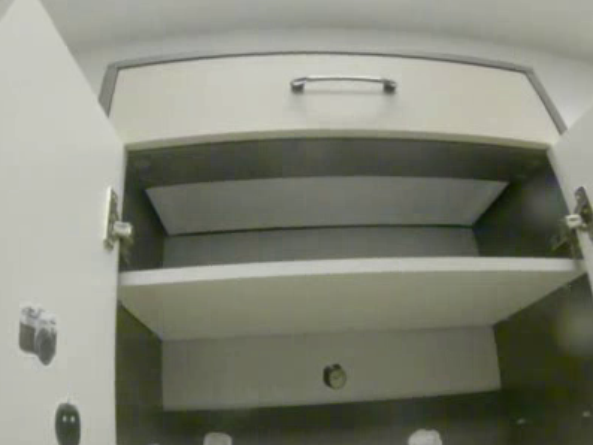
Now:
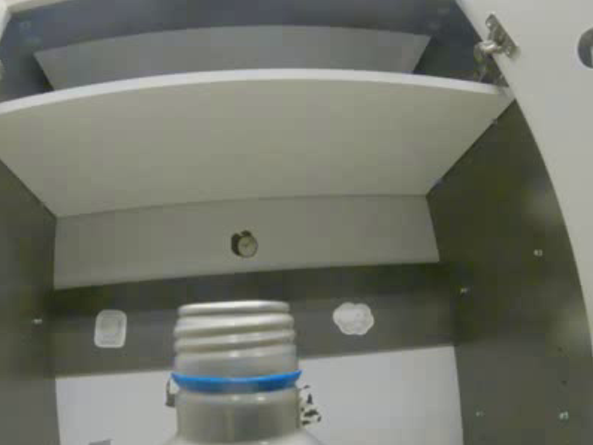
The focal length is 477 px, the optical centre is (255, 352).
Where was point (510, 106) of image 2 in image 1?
[581, 277]
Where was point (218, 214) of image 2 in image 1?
[311, 346]
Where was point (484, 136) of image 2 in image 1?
[555, 292]
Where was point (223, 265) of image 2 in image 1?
[316, 396]
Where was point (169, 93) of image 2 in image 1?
[296, 278]
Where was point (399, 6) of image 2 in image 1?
[491, 157]
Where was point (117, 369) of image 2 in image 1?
out of view
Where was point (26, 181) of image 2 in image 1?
[144, 321]
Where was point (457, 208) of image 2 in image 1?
[520, 347]
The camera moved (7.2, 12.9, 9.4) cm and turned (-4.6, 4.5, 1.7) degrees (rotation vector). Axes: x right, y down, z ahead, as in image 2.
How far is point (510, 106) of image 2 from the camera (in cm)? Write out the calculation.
Same point in image 1: (581, 277)
Lens distortion: too large to triangulate
Depth ≈ 35.2 cm
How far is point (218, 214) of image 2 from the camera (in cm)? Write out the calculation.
Same point in image 1: (311, 346)
Lens distortion: too large to triangulate
Depth ≈ 56.1 cm
